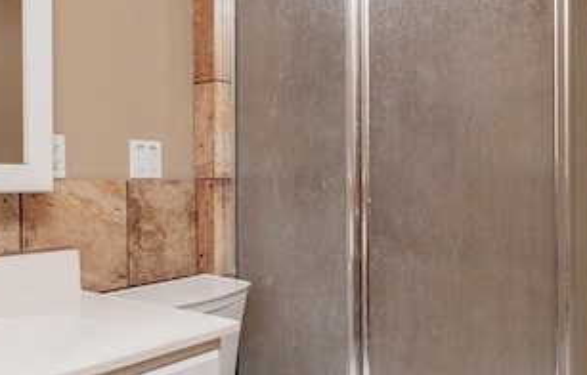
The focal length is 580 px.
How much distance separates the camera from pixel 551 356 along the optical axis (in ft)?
5.86

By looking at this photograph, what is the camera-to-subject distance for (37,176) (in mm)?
1398

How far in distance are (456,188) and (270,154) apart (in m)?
0.58

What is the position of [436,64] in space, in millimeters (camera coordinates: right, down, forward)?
(414, -356, 1716)

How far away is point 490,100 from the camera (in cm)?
174

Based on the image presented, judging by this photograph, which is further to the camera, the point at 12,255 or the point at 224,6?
the point at 224,6

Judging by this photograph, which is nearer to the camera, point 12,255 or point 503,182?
point 12,255

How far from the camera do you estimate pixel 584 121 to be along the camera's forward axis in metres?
1.94

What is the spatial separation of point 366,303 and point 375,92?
61 centimetres

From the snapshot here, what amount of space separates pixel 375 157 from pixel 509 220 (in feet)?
1.47

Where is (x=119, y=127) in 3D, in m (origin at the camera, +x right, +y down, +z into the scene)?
(-0.51, -0.18, 1.71)

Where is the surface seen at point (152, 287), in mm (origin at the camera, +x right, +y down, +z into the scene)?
(-422, 300, 1721)

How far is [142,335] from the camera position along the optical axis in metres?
1.04

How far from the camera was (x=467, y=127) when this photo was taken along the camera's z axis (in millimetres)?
1725

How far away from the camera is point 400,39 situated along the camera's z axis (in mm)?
1711

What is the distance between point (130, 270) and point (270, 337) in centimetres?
50

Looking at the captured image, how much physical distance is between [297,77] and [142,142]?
517mm

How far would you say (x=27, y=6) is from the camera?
1397mm

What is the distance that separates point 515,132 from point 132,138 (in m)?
1.14

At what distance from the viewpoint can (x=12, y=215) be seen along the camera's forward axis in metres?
1.43
